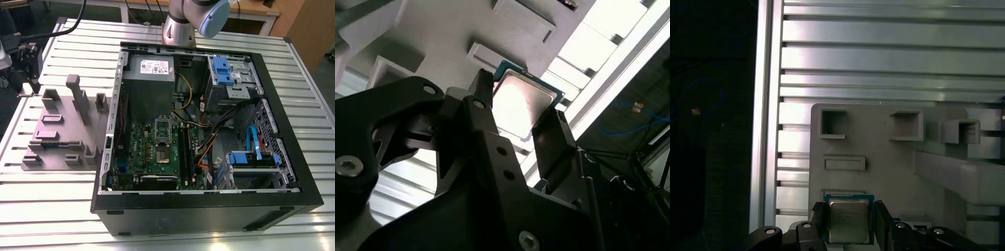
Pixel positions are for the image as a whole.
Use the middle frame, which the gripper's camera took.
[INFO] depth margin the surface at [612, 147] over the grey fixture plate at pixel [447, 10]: 46.0 inches
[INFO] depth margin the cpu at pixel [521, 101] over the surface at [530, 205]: 2.9 inches
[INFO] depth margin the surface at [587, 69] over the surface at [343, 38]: 5.5 inches
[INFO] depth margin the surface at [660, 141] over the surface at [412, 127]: 43.7 inches
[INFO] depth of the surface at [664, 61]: 46.0 inches
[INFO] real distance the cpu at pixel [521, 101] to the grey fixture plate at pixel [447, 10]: 5.7 inches
